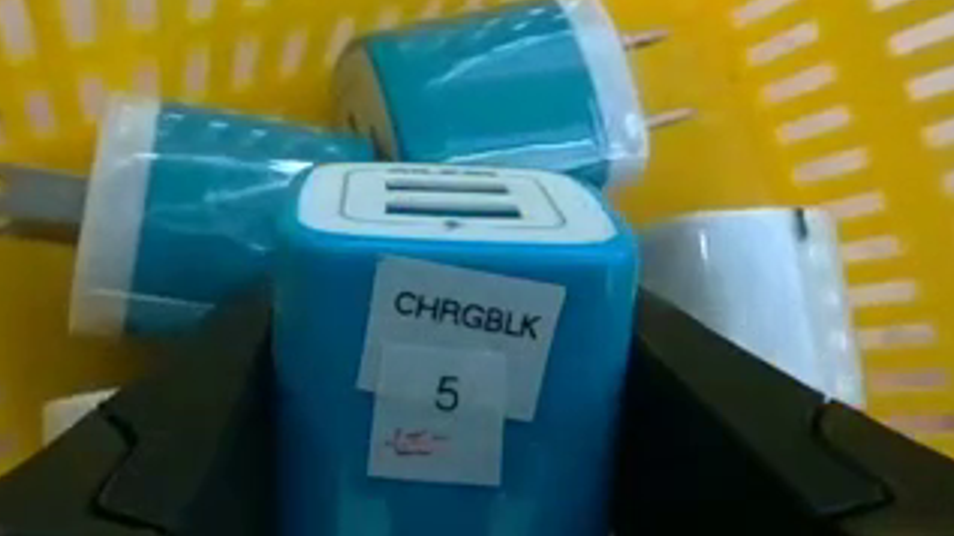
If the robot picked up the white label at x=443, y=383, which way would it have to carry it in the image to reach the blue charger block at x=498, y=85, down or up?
Up.

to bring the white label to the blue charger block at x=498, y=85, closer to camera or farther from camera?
Farther.

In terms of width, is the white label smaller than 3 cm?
Yes.

